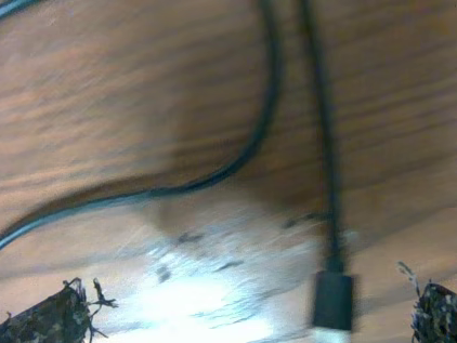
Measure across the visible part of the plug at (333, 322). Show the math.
Actual size ≈ 1.5 cm
Edges: (312, 321), (351, 324)
Size in the image = √((351 - 312)² + (324 - 321)²) = 39 px
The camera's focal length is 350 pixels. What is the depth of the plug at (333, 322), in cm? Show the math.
Distance from the camera = focal length × actual size / size in the image = 350 × 1.5 / 39 = 13.5 cm
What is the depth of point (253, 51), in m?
0.133
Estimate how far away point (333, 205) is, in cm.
13.5
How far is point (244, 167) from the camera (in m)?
0.137
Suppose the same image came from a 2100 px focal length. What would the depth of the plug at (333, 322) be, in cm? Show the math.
Distance from the camera = focal length × actual size / size in the image = 2100 × 1.5 / 39 = 80.8 cm
